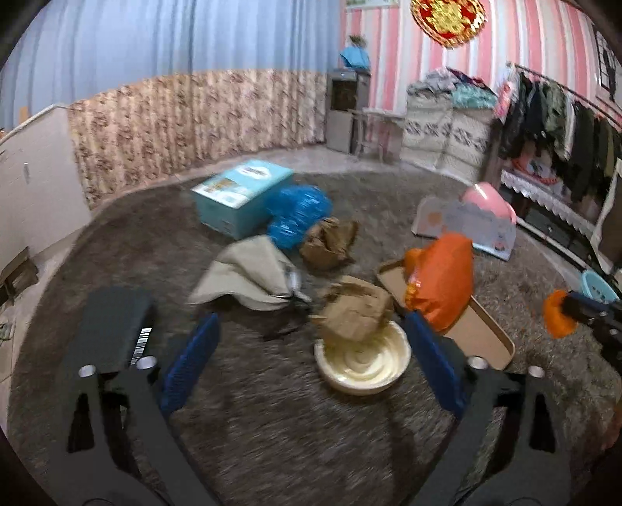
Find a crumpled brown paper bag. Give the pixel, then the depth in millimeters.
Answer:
(356, 311), 147 millimeters

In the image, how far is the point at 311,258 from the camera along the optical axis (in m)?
0.224

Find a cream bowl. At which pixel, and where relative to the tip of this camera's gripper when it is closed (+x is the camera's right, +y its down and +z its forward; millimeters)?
(364,364), offset (35, 42, 13)

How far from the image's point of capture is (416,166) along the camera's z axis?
6.431 ft

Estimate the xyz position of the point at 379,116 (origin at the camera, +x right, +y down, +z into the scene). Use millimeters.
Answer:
(709, -1367, 2178)

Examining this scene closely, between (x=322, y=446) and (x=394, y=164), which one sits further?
(x=394, y=164)

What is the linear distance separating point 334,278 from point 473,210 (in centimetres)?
20.5

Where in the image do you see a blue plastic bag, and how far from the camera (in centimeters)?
(297, 216), 24.4 centimeters

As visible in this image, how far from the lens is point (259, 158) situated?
91.56 inches

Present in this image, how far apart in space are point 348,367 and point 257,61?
267.3 centimetres

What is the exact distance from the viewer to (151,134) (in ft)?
5.210

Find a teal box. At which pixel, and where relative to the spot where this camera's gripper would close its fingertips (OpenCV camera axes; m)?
[243, 195], offset (-0.072, -0.091, 0.115)

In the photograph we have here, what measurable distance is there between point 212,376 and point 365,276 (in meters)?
0.158

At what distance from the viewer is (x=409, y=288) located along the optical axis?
174 millimetres

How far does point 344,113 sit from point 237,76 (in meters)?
1.253

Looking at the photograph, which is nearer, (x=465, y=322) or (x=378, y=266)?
(x=465, y=322)

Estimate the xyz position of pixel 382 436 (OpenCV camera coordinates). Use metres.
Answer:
(0.042, 0.112, 0.106)

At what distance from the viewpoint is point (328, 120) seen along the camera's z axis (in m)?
2.637

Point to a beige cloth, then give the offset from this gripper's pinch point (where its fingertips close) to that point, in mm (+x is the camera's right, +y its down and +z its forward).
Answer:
(249, 273), offset (-51, -14, 61)

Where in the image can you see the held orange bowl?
(556, 313)

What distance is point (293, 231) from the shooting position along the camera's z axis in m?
0.242

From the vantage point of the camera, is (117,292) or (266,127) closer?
(117,292)

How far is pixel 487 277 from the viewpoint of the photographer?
0.221 metres
